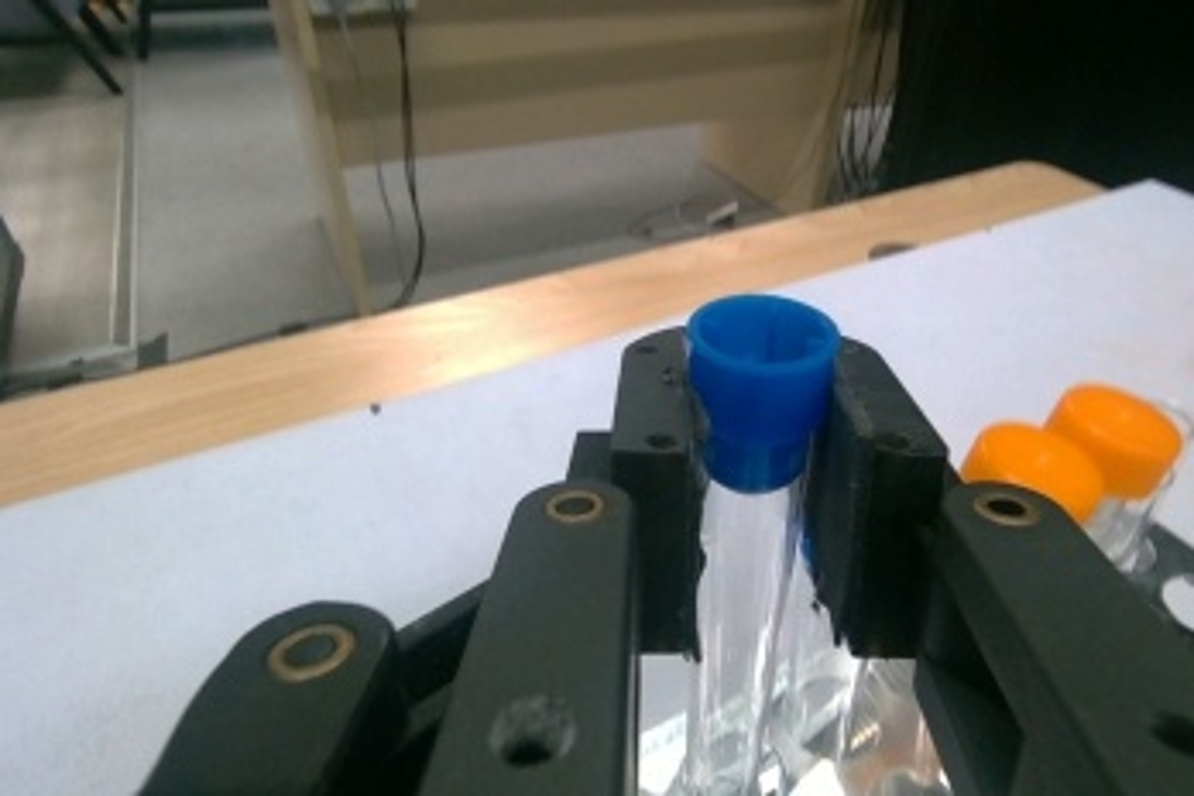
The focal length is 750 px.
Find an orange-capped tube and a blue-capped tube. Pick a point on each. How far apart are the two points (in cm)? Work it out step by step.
Orange-capped tube: at (1024, 458), depth ≈ 12.0 cm
Blue-capped tube: at (763, 341), depth ≈ 10.5 cm
Gap across the image ≈ 4.8 cm
Depth gap = 12.0 - 10.5 = 1.5 cm
Straight-line distance = sqrt(gap across the image^2 + depth gap^2) = sqrt(4.8^2 + 1.5^2) = 5.0 cm
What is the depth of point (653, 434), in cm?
8.3
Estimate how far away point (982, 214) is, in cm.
55.9
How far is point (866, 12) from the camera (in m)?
1.648
